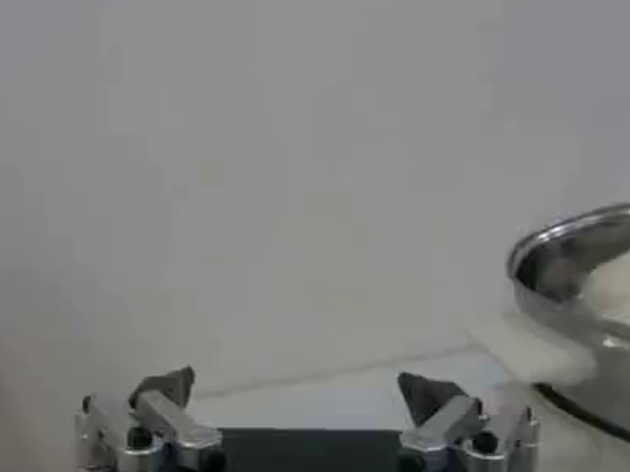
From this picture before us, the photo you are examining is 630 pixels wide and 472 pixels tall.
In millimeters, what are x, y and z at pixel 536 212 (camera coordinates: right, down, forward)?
(286, -31, 705)

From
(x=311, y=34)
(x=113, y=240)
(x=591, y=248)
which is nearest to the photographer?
(x=591, y=248)

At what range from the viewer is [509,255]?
0.436 meters

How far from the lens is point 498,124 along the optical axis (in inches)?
26.59

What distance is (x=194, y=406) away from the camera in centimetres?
74.2

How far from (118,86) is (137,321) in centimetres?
31.9

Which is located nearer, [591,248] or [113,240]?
[591,248]

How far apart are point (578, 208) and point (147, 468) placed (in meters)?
0.708

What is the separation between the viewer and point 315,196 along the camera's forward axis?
2.255ft

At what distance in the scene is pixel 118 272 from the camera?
70.3 cm

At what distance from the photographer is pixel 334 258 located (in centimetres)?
71.0

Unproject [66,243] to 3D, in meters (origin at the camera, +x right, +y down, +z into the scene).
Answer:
(-0.340, 0.011, 0.690)

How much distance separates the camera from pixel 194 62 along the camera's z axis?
0.638m

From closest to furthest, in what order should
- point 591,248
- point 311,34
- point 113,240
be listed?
point 591,248, point 311,34, point 113,240

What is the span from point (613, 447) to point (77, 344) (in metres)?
0.662

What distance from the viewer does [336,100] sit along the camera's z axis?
0.658 metres

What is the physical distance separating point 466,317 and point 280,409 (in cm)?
28.4

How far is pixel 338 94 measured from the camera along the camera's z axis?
0.657 metres

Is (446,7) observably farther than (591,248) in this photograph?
Yes

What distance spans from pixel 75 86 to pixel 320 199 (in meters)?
0.341

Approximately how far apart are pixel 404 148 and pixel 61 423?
2.107 feet

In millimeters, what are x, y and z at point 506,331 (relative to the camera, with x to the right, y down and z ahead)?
(127, 64, 359)
